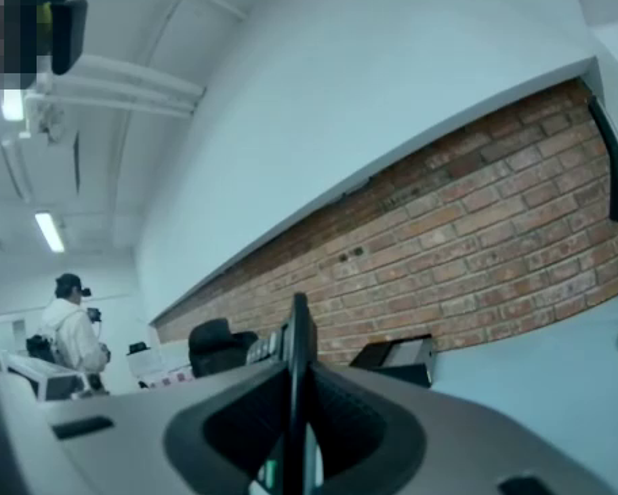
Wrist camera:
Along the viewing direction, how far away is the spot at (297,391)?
9.1 centimeters
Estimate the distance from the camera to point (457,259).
55.5 centimeters
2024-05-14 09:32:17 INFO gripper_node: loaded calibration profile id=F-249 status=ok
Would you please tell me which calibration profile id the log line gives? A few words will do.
The profile id is F-249.
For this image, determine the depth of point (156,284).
213.2 centimeters
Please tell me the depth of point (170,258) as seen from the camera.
169.4 centimeters
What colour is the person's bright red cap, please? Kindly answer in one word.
Black
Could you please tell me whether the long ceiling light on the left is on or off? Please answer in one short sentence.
The ceiling light is on.
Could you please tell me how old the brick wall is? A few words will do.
I can't tell from the photo.
